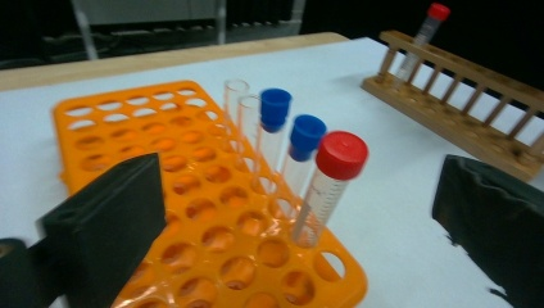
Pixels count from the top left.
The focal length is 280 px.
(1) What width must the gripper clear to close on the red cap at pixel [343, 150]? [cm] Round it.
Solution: 2 centimeters.
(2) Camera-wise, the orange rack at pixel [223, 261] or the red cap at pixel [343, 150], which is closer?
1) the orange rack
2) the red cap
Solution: 2) the red cap
